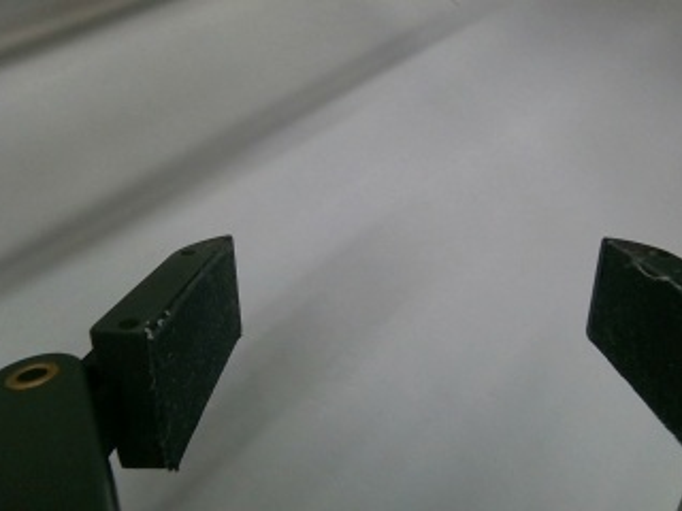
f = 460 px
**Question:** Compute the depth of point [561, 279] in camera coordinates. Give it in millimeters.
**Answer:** 174

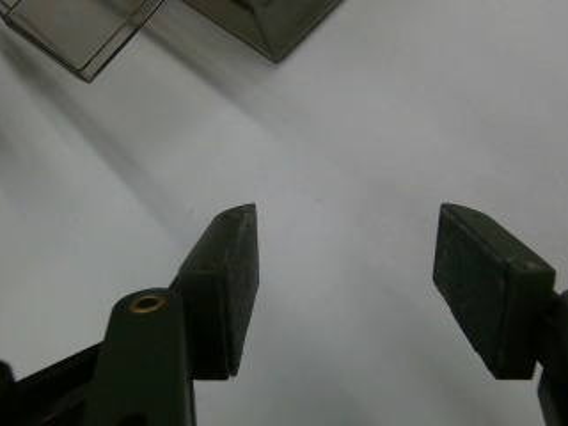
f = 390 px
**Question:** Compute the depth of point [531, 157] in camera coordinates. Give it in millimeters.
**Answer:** 154

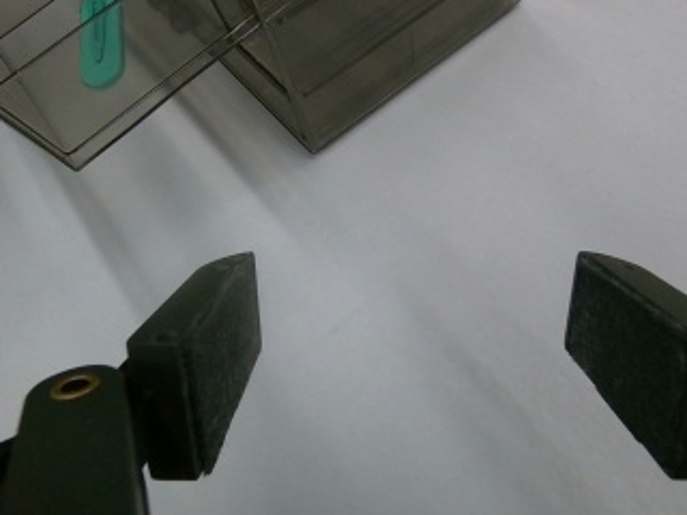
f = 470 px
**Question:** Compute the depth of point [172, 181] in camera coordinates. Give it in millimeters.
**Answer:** 224

